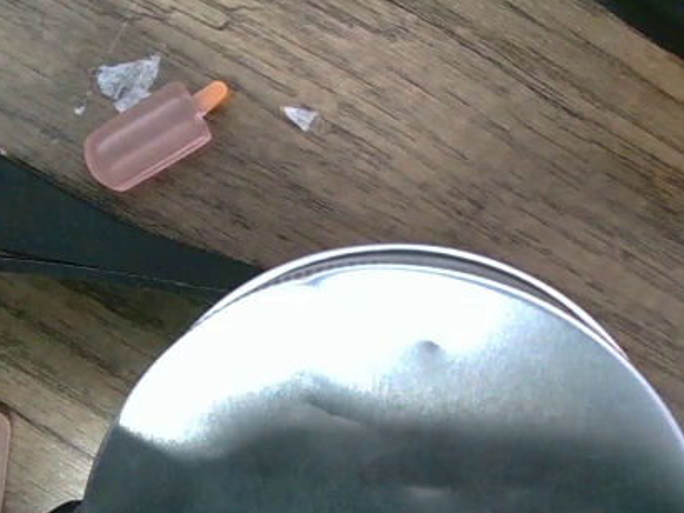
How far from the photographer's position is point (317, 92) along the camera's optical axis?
0.149 metres

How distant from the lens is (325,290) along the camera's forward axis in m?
0.078

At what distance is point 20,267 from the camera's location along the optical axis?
4.06 inches

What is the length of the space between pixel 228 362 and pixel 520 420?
36mm

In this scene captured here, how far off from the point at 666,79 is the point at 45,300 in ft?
0.489

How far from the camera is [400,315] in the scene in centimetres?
7.6

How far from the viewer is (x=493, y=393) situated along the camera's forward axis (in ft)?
0.245

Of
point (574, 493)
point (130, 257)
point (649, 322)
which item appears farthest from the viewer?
point (649, 322)

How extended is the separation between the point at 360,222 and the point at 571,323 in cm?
7.8

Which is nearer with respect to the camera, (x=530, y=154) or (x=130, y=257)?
(x=130, y=257)

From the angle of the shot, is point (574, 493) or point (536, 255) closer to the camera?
point (574, 493)

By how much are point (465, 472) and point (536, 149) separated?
90 millimetres

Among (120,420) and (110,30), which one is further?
(110,30)

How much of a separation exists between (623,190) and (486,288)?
0.084 metres

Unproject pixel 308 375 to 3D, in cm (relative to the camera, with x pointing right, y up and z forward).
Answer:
(-0.4, -1.4, 7.8)

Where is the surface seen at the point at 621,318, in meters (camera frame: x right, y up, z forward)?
(0.063, -0.014, 0.142)

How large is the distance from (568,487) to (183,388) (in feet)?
0.157

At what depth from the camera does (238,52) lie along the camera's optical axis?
15.1 centimetres

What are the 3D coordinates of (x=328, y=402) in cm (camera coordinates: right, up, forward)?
(-0.2, -1.8, 7.7)

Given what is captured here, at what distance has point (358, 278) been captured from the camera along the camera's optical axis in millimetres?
77

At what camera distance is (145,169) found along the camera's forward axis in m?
0.151

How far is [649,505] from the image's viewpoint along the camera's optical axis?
73 millimetres

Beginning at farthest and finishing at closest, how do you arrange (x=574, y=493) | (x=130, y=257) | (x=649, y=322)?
(x=649, y=322) > (x=130, y=257) > (x=574, y=493)
